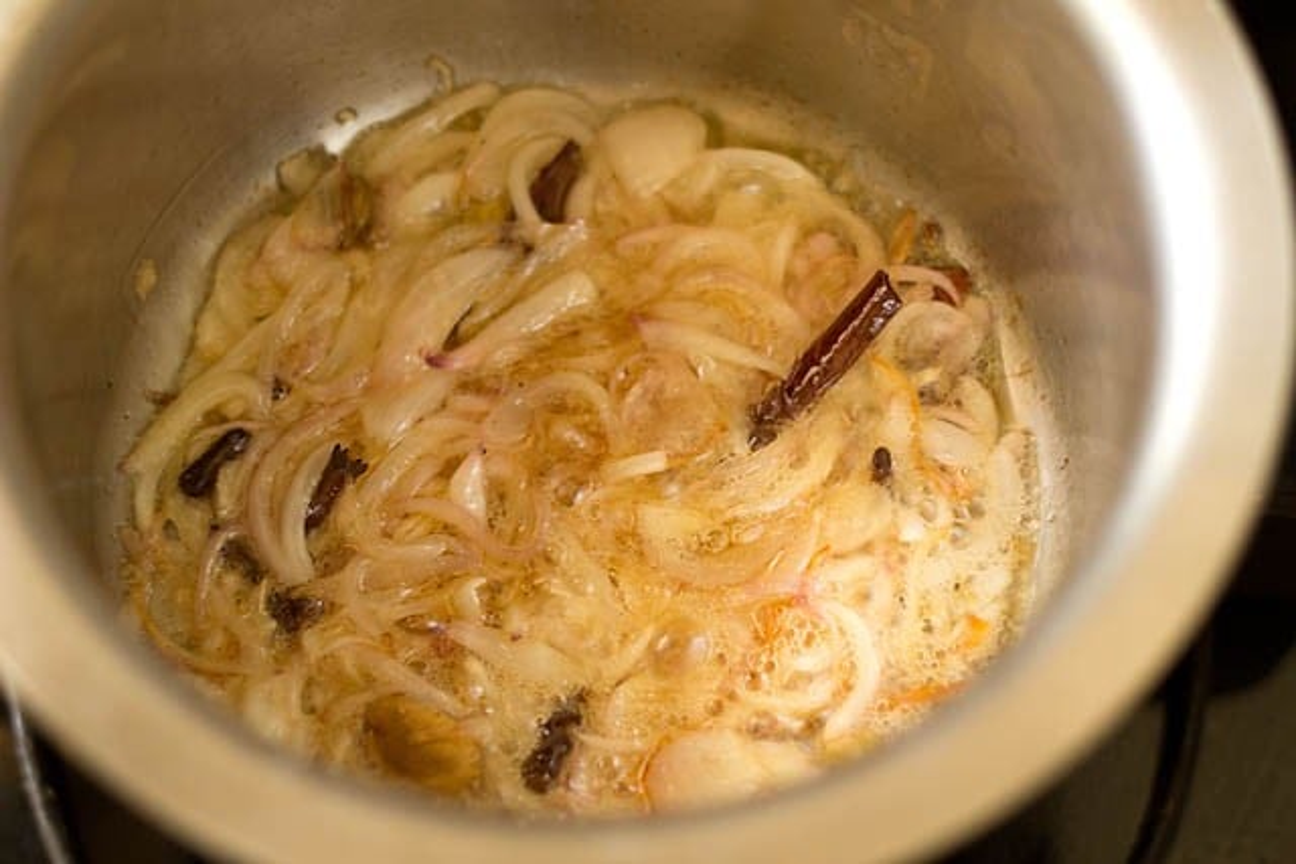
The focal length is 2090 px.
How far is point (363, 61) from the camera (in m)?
0.38
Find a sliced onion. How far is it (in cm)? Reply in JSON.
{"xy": [272, 488], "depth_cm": 35.0}
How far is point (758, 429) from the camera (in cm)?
35.7
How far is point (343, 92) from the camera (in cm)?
38.6
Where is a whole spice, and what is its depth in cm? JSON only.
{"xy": [825, 359], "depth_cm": 35.6}
